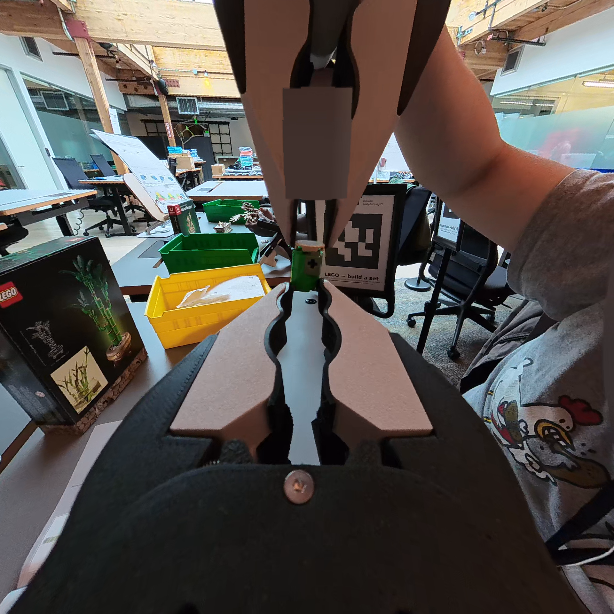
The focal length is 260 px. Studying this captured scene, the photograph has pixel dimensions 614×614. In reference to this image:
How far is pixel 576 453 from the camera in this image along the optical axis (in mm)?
253

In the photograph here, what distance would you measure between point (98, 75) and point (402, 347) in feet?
23.26

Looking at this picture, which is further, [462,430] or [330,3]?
[330,3]

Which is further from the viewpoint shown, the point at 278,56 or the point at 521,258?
the point at 521,258

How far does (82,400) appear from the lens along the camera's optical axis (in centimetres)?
40.5

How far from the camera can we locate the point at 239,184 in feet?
8.24

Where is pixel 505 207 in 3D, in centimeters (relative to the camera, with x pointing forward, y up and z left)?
(30.8, 11.9, -23.7)

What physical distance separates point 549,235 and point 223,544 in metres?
0.39

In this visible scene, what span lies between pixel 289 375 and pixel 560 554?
406 millimetres

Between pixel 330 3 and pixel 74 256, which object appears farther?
pixel 74 256

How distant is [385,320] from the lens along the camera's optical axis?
1.99 m

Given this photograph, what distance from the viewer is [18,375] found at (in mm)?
339

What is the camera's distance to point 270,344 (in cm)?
9.3

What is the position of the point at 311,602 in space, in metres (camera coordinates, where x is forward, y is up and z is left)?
(0.038, -0.043, -0.001)

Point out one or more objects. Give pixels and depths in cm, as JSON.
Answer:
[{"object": "green bin", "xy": [209, 254], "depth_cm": 82.6}, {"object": "yellow bin", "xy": [199, 315], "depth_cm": 56.7}, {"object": "green bamboo segment", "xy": [305, 271], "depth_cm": 13.2}]

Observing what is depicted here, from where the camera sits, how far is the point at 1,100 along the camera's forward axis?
4233 mm

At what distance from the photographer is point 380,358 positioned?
0.277 feet

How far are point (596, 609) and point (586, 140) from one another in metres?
7.10
